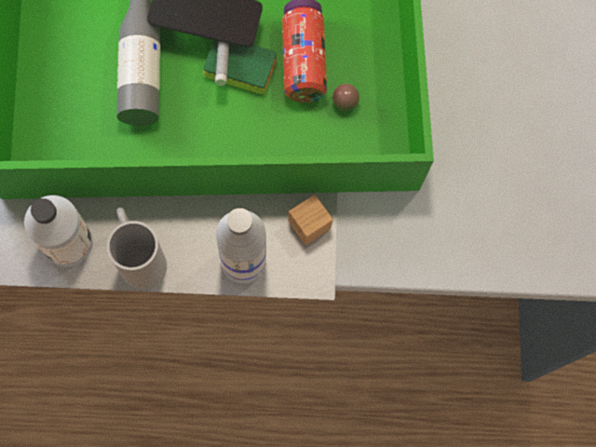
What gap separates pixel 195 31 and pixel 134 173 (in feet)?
0.804

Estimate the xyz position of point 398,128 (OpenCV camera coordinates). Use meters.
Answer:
(0.148, -0.140, 1.327)

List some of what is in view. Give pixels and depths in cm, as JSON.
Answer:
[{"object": "sponge", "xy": [244, 66], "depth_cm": 131.9}, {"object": "jar", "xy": [304, 51], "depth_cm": 129.1}]

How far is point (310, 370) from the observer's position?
2.033 metres

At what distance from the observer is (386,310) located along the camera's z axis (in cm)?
207.9

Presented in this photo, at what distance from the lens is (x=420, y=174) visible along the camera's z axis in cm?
123.7

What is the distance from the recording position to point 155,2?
130.7cm

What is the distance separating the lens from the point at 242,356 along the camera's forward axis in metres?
2.038

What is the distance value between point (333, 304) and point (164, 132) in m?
0.876

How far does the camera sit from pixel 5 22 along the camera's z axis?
4.197 feet

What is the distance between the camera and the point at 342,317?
6.796 feet

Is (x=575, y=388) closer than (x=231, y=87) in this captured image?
No

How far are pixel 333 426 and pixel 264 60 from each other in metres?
0.974

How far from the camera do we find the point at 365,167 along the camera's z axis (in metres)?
1.202

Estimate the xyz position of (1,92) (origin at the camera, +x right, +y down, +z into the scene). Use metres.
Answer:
(-0.415, -0.183, 1.253)

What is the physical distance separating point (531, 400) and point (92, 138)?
3.991ft

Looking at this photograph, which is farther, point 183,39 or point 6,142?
point 183,39

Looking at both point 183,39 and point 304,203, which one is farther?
point 183,39
